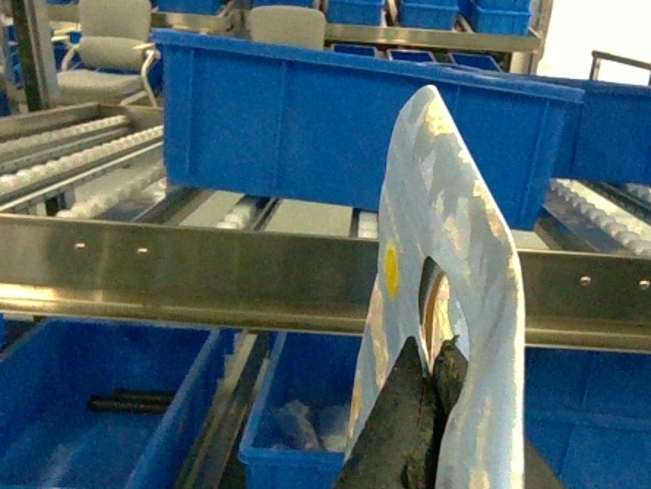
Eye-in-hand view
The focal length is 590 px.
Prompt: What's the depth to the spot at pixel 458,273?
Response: It's roughly 8.5 centimetres from the lens.

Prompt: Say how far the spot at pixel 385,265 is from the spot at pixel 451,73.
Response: The distance is about 51.3 centimetres.

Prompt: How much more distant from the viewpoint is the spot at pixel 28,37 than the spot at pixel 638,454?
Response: 26.8 centimetres behind.

